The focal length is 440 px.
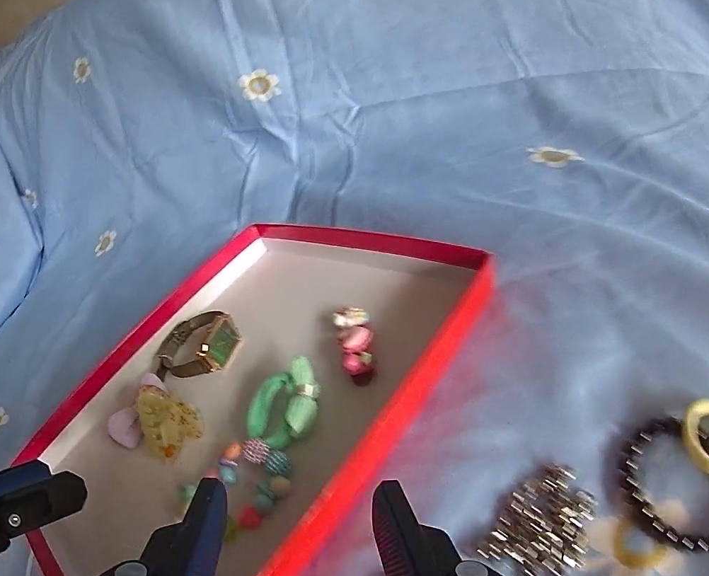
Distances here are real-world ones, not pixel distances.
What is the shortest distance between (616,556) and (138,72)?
0.678 m

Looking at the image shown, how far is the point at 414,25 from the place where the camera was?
422 mm

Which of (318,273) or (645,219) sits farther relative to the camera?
(318,273)

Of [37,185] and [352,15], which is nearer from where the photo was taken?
[352,15]

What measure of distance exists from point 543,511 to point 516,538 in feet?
0.051

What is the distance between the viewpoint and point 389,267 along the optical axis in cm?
29.8

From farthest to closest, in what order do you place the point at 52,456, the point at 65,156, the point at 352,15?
the point at 65,156 → the point at 352,15 → the point at 52,456

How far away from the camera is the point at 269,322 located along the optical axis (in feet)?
0.964

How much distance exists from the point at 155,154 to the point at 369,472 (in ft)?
1.730

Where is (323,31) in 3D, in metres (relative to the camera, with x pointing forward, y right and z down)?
(0.449, -0.024, -0.305)

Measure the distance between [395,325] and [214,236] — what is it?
28.9cm

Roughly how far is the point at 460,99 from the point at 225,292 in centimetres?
30.4

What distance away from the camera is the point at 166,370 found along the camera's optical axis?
0.913ft

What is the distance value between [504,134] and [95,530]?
0.452 m

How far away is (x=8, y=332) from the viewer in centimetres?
53.1

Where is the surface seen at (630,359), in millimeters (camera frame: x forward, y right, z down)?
(182, 137, 27)

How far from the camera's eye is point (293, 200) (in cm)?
44.9

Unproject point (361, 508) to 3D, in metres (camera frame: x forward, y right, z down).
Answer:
(0.167, 0.005, 0.092)

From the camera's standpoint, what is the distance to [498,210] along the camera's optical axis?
0.939 feet

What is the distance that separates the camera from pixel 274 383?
22.7 centimetres

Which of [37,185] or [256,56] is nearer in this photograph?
[256,56]

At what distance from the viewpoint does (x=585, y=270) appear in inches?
8.98

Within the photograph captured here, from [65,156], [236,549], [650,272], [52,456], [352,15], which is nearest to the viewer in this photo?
[236,549]
